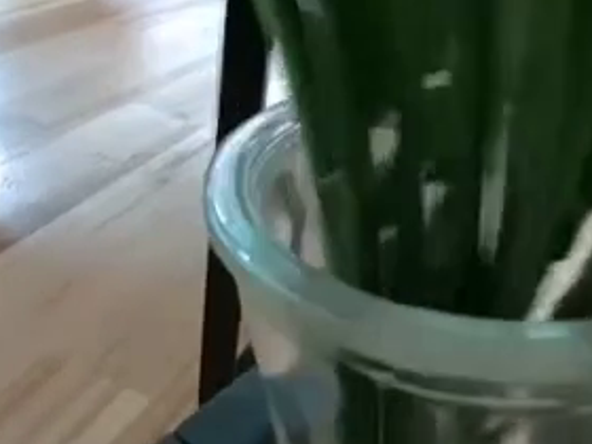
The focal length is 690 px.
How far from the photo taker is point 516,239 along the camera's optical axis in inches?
2.43

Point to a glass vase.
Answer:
(495, 337)

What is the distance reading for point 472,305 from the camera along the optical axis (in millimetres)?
67

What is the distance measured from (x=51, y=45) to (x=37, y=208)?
0.179 meters

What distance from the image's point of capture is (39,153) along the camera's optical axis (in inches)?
13.01

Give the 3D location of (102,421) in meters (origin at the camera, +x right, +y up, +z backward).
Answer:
(-0.057, -0.060, -0.208)

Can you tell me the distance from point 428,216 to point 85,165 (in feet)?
0.937

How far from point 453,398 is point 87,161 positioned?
0.300 metres

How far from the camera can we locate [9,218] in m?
0.286

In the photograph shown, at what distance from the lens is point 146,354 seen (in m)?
0.233

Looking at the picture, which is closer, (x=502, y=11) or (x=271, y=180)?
(x=502, y=11)

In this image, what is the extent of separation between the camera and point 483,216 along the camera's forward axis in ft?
0.203

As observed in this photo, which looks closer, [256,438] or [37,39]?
[256,438]

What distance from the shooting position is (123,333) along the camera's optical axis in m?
0.240

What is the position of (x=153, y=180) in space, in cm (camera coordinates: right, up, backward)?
(-6.4, 1.8, -32.5)

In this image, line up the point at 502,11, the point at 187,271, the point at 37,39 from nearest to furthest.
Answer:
the point at 502,11, the point at 187,271, the point at 37,39

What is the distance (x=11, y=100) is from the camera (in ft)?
1.214
